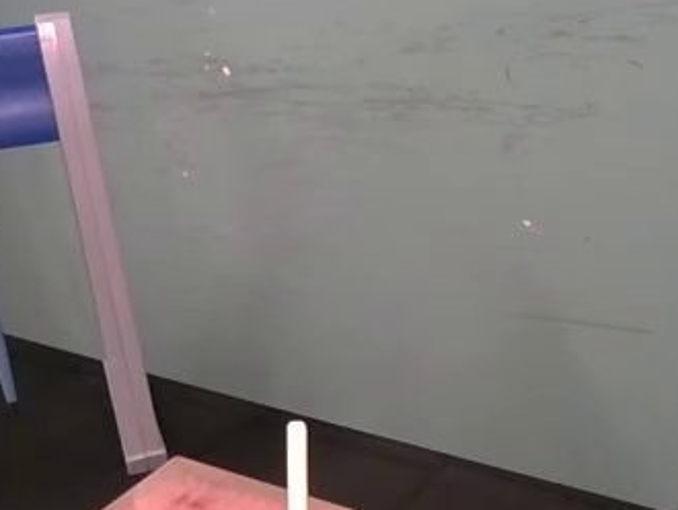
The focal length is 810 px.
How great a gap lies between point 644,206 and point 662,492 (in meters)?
0.27

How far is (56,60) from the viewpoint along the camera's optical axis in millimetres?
474

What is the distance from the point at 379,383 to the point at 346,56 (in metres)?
0.34

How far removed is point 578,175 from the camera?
0.68m

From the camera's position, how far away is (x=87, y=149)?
48.0 centimetres

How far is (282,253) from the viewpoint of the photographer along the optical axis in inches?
34.87

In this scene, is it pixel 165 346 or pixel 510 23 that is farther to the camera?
pixel 165 346

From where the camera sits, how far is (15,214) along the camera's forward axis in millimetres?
1142

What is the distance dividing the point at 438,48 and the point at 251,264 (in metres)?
0.33

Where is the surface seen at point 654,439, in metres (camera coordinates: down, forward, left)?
(0.163, 0.714, -0.279)

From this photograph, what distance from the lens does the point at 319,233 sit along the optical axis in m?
0.85

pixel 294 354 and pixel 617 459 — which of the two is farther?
pixel 294 354

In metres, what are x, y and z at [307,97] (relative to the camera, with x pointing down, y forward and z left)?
(-0.151, 0.805, 0.032)

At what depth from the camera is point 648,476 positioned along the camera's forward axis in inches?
28.64

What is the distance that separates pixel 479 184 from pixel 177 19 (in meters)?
0.37

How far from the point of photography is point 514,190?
0.71 m

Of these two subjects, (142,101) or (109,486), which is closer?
(109,486)

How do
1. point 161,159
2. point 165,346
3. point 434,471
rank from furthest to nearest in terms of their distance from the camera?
point 165,346 > point 161,159 > point 434,471

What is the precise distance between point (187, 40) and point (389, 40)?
24.1 cm

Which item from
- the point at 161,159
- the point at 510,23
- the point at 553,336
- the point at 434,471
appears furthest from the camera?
the point at 161,159

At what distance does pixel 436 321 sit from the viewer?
31.61 inches

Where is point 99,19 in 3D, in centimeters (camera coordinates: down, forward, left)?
(-26.4, 92.6, 27.0)

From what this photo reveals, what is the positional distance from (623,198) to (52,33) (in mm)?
447
